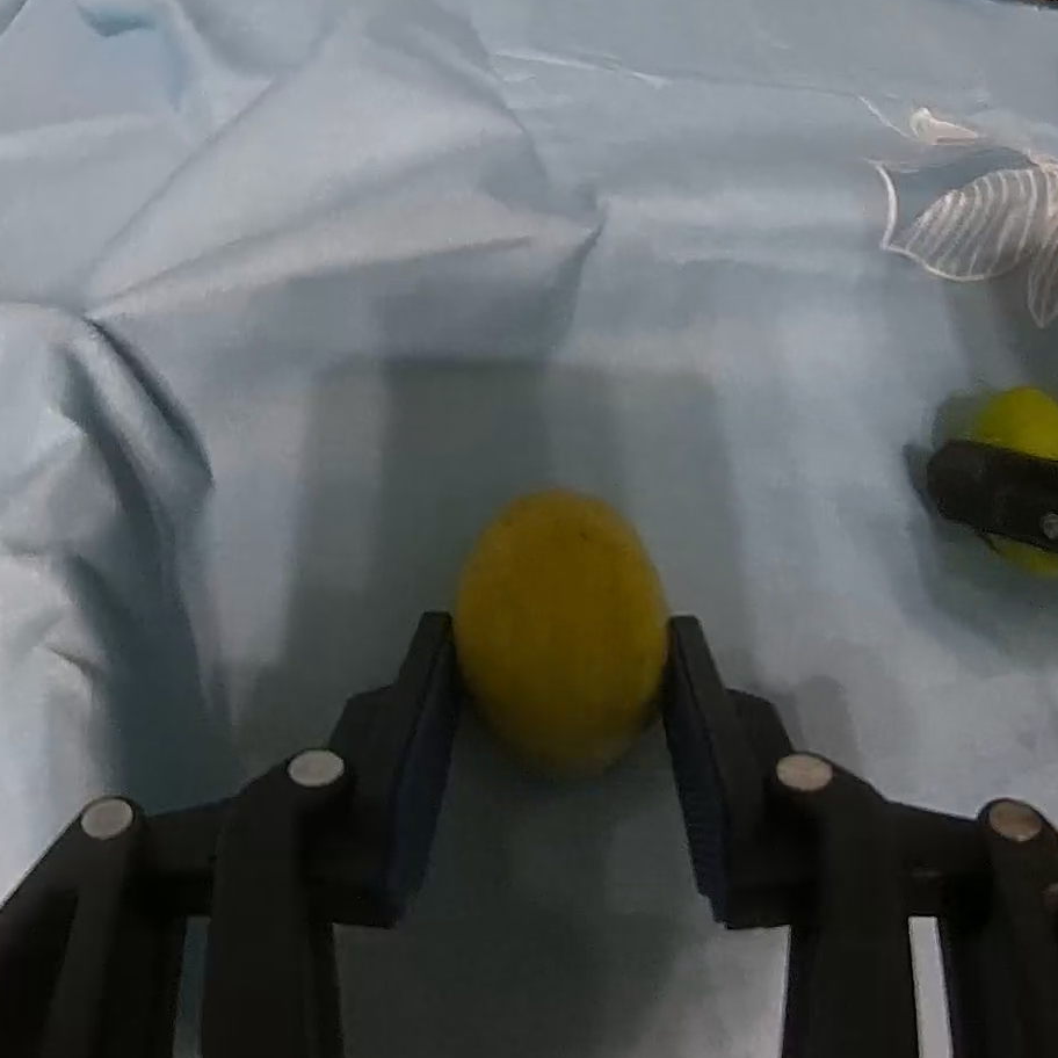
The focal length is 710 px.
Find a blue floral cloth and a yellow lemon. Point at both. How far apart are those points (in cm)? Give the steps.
Blue floral cloth: at (333, 222), depth ≈ 13.3 cm
Yellow lemon: at (559, 628), depth ≈ 9.7 cm
Offset in the image plane ≈ 8.5 cm
Depth offset = 13.3 - 9.7 = 3.6 cm
Distance = √(offset in the image plane² + depth offset²) = √(8.5² + 3.6²) = 9.2 cm
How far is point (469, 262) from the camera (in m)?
0.138
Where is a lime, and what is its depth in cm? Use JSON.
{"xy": [1024, 424], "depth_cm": 13.7}
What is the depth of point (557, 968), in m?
0.099
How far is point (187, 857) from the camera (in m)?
0.063
